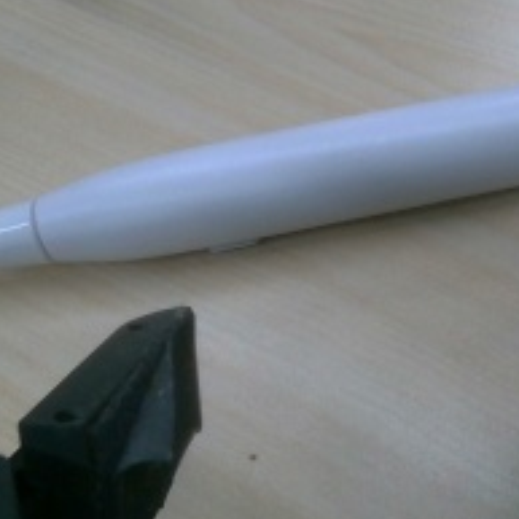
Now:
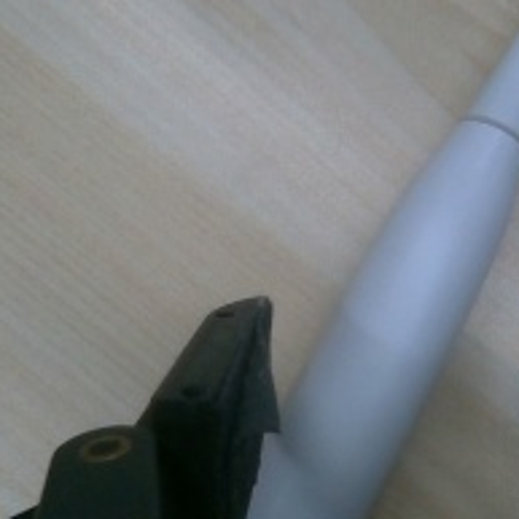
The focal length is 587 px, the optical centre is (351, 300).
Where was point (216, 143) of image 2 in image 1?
[157, 94]
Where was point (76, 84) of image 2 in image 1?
[54, 75]
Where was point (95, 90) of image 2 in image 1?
[68, 76]
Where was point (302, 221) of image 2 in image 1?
[225, 129]
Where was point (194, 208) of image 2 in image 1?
[141, 132]
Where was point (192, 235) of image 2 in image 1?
[139, 148]
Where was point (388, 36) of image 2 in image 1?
[280, 23]
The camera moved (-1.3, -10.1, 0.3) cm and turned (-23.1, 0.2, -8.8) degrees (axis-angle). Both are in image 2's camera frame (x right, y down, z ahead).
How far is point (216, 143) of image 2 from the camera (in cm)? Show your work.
Same point in image 1: (157, 94)
Lens distortion: small
Corrected for the turn = (157, 94) rotated by (23.1, -0.2, 8.8) degrees = (163, -277)
Disparity in y = -277 - 143 = -420 px
Pixels from centre = -277 - 300 = -577 px
Depth = (focal length * move down - pixels from centre * move ahead) / disparity = (587 * (-10.1) - (-577) * 0.3) / (-420) = (-5928.7 - (-173.1)) / (-420) = -5755.6 / (-420) = 13.7 cm
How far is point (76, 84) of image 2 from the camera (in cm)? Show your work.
Same point in image 1: (54, 75)
Lens distortion: small
Corrected for the turn = (54, 75) rotated by (23.1, -0.2, 8.8) degrees = (27, -335)
Disparity in y = -335 - 84 = -419 px
Pixels from centre = -335 - 300 = -635 px
Depth = (focal length * move down - pixels from centre * move ahead) / disparity = (587 * (-10.1) - (-635) * 0.3) / (-419) = (-5928.7 - (-190.5)) / (-419) = -5738.2 / (-419) = 13.7 cm
